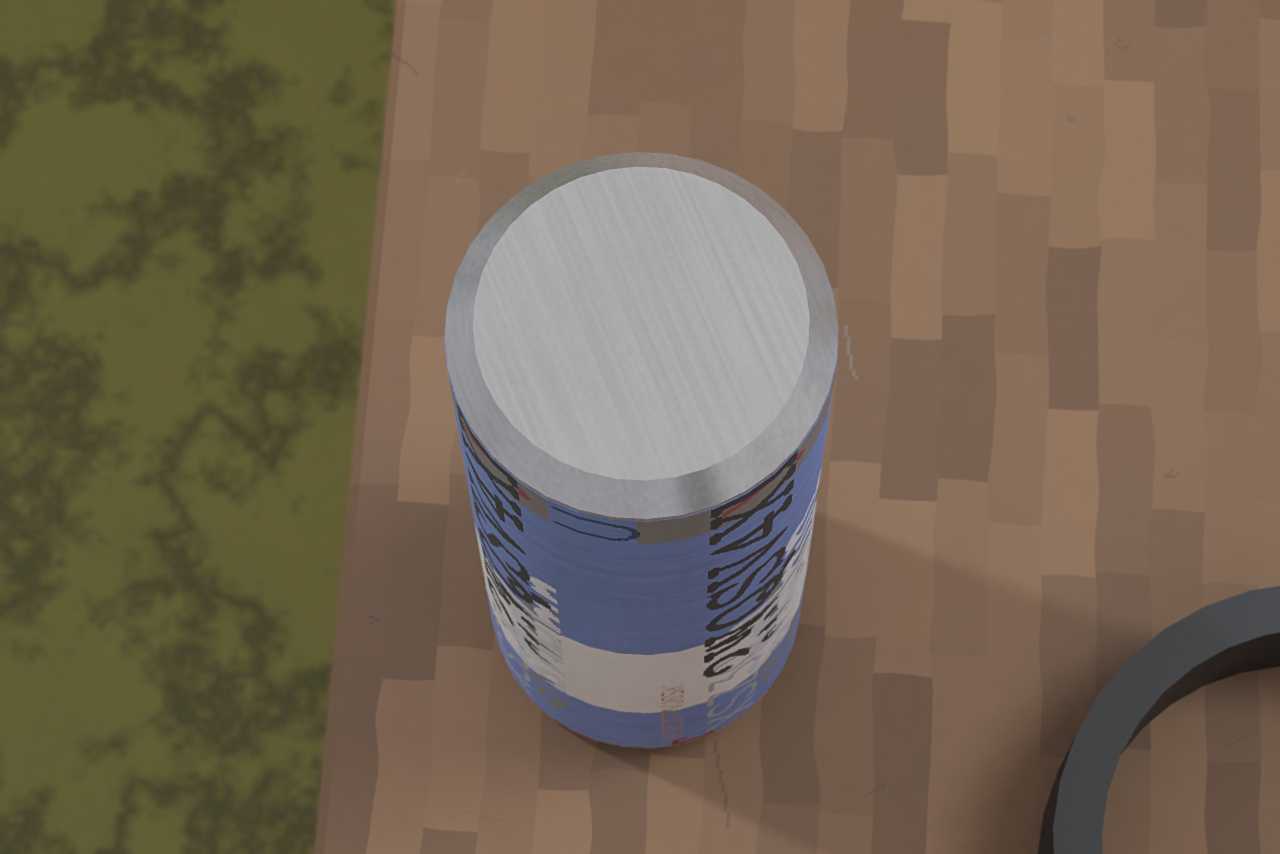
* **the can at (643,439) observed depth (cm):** 42.1
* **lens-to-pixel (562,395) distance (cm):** 42.3
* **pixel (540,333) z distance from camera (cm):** 42.6
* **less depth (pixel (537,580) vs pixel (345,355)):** pixel (537,580)
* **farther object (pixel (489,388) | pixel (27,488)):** pixel (27,488)
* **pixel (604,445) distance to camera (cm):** 42.0
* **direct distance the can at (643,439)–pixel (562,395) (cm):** 1.2
